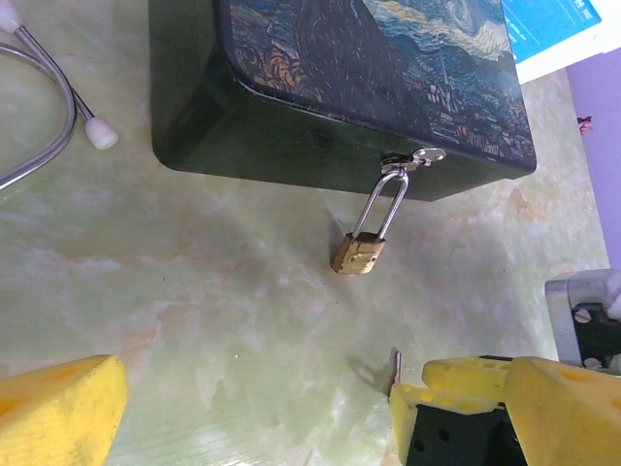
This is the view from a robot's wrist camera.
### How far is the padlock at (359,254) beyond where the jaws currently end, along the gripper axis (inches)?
5 inches.

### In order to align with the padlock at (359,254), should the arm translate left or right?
Right.

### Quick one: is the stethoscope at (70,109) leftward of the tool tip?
Yes.

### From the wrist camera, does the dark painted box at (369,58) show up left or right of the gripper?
Right.

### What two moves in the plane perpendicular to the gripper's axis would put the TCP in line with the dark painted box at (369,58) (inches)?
Right: 1 inch, then up: 2 inches.

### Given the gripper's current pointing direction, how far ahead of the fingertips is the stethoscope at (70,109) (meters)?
0.10 meters.

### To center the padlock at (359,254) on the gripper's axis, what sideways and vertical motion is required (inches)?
Move the gripper 1 inch right and 2 inches down.

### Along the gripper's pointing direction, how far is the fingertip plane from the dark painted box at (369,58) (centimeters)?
12 centimeters.

